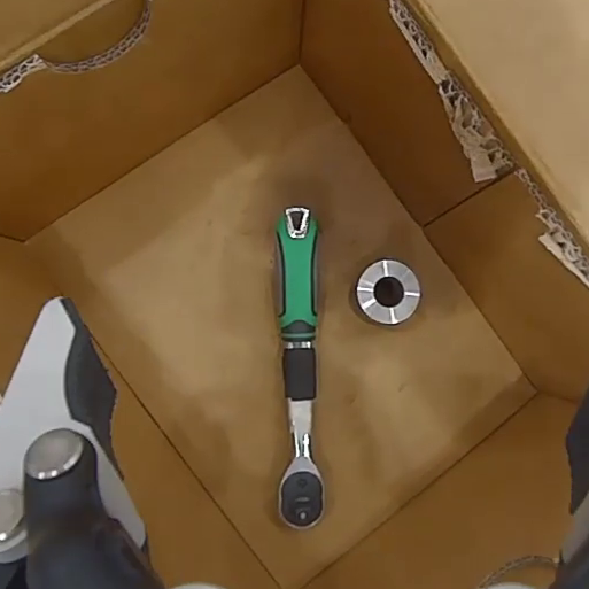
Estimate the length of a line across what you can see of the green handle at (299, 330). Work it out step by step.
Actual size: about 19.7 cm
Edges: (298, 206), (302, 529)
Size in pixels = sqrt((302 - 298)^2 + (529 - 206)^2) = 323 px
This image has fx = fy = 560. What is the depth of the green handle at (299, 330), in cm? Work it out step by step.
Distance = focal length * actual size / size in pixels = 560 * 19.7 / 323 = 34.2 cm
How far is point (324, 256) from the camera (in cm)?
37.6
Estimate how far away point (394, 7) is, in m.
0.243
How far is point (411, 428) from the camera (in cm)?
37.4
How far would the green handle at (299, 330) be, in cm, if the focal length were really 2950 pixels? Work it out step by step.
Distance = focal length * actual size / size in pixels = 2950 * 19.7 / 323 = 179.9 cm
